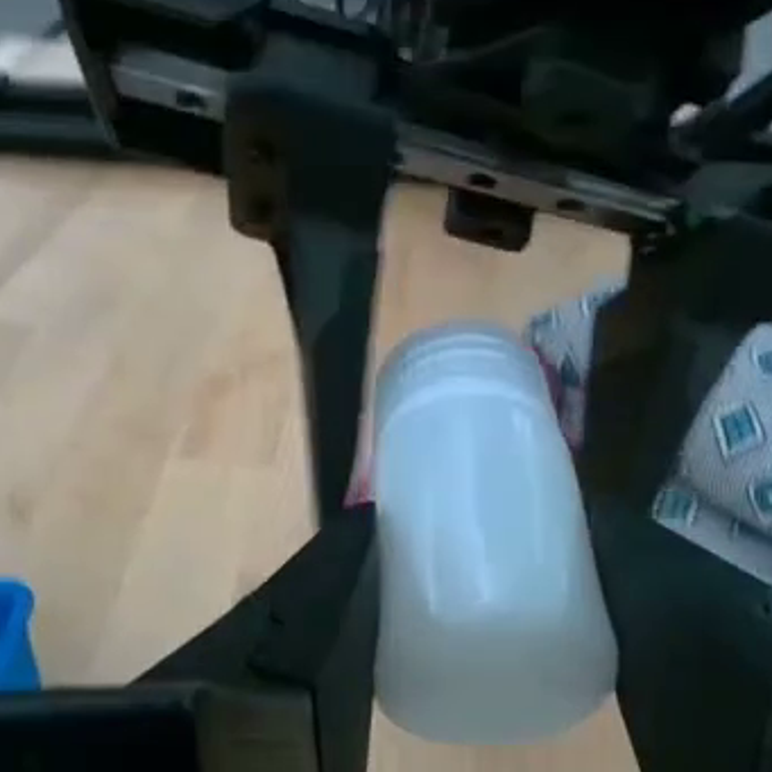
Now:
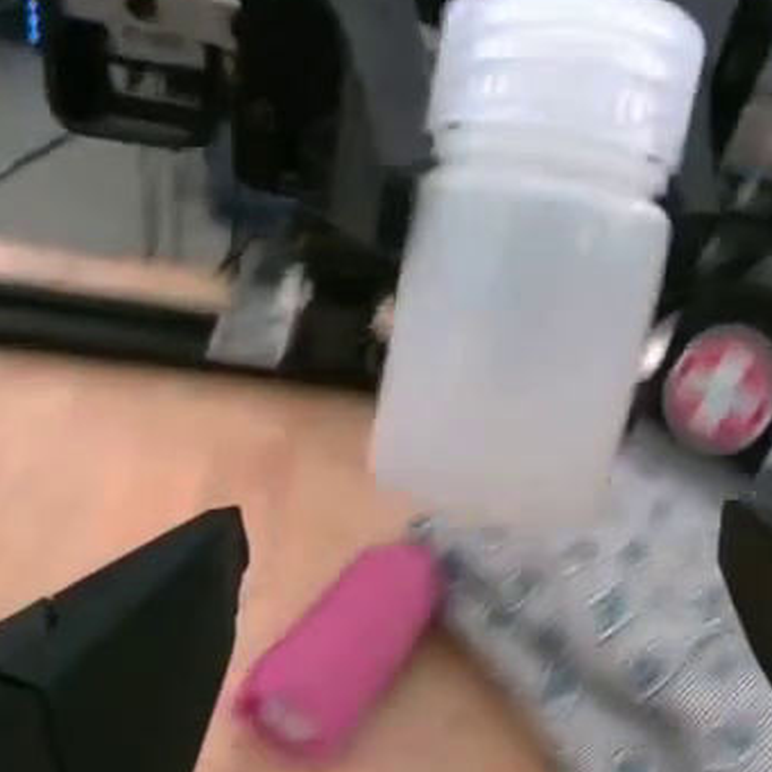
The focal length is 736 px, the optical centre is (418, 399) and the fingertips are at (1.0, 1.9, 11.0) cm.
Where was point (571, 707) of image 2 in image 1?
[688, 526]
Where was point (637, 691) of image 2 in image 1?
[759, 517]
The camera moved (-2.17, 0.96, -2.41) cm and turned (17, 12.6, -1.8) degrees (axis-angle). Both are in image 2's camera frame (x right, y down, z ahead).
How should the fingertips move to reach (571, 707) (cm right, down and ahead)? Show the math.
Same point in image 1: (688, 526)
Lens distortion: small
Corrected for the turn = (688, 526) rotated by (-17, -12.6, 1.8) degrees = (524, 763)
Parallax in y = 763 - 707 = 56 px
Pixels from centre = 763 - 399 = 364 px
Depth = (focal length × move down - pixels from centre × move ahead) / parallax = (736 × 0.96 - 364 × (-2.41)) / 56 = (706.56 - (-877.24)) / 56 = 1583.8 / 56 = 28.3 cm
Right of the camera = (x - centre x) × depth / focal length = (571 - 418) × 28.3 / 736 = 5.9 cm
Down from the camera = (y - centre y) × depth / focal length = (707 - 399) × 28.3 / 736 = 11.8 cm
From the fingertips = (right, down, depth) - fingertips = (5.9, 11.8, 28.3) - (1.0, 1.9, 11.0) = (4.9, 9.9, 17.3) cm
Is that point where the fingertips would close? no
